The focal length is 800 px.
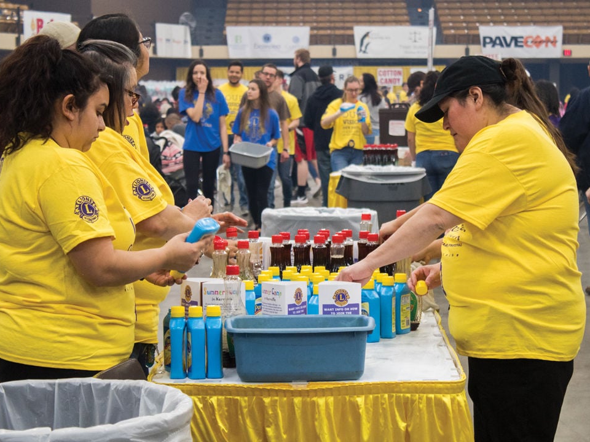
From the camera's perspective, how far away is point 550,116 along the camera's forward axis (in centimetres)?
798

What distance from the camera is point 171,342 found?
216 centimetres

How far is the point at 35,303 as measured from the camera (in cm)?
185

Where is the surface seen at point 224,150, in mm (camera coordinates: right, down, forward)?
(-789, -782, 8849)

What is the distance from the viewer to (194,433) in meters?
2.16

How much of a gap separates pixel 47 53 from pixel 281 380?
3.33ft

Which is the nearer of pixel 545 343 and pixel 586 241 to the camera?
pixel 545 343

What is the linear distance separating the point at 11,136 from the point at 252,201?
6.43 metres

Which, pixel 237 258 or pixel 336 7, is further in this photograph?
pixel 336 7

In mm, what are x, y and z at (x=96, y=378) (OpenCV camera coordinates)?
(-436, 347, 1748)

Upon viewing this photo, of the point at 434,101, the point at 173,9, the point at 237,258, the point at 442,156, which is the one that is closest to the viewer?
the point at 434,101

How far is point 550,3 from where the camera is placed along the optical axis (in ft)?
92.2

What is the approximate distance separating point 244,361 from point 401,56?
2401 centimetres

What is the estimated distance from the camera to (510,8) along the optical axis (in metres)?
27.8

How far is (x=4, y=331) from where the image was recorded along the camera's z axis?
1876mm

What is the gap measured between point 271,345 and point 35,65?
2.93ft

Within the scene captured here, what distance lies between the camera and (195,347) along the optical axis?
83.9 inches

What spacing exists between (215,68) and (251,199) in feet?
58.9

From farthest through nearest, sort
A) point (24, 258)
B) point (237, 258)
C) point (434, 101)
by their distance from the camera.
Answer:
point (237, 258), point (434, 101), point (24, 258)

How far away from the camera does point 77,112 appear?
187cm

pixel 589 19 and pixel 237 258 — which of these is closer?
pixel 237 258

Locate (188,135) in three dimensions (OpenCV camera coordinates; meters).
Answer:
(-1.06, -0.86, 7.97)

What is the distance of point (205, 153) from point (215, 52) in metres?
18.4
